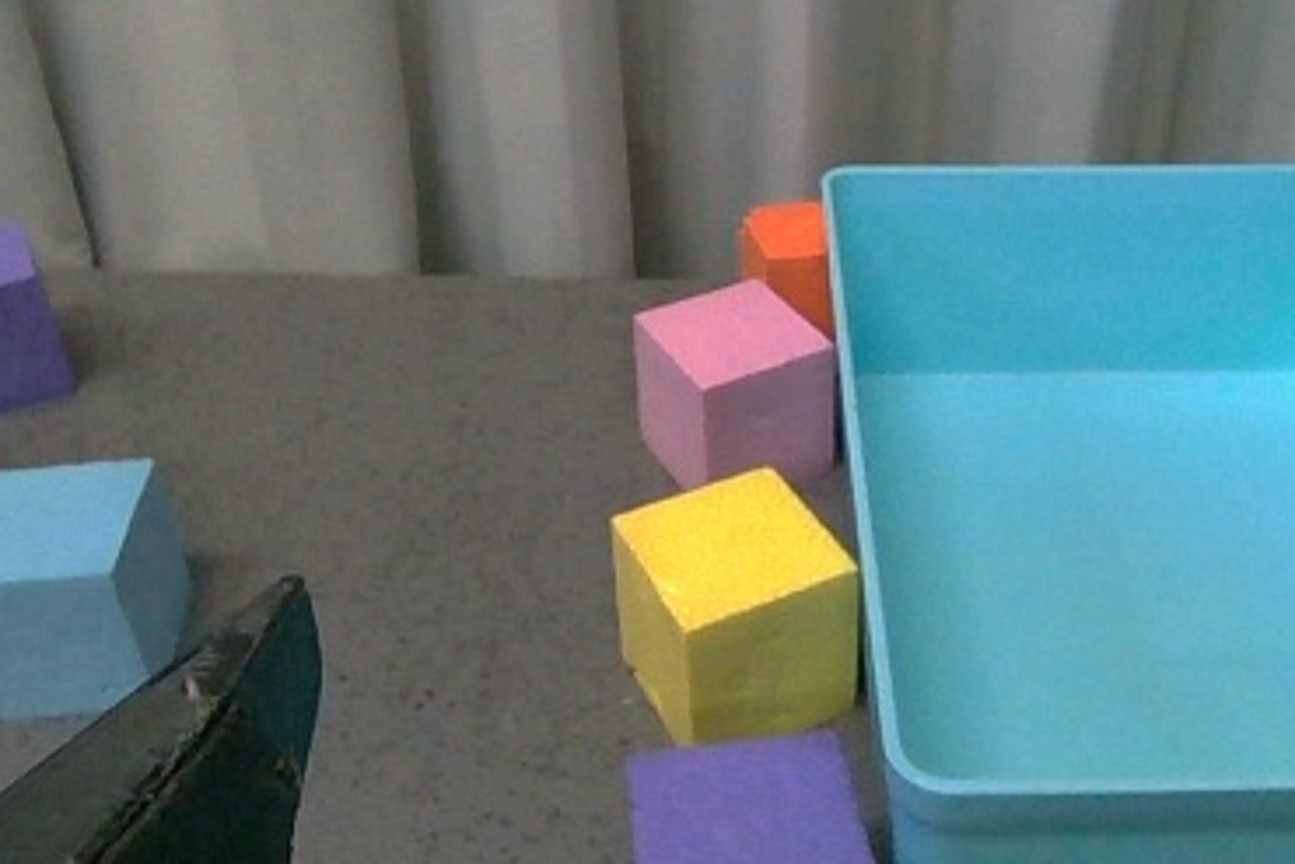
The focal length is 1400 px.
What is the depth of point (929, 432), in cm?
59.6
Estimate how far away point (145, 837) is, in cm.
7.5
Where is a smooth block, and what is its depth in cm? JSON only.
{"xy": [57, 585], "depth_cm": 43.1}
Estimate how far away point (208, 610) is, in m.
0.505
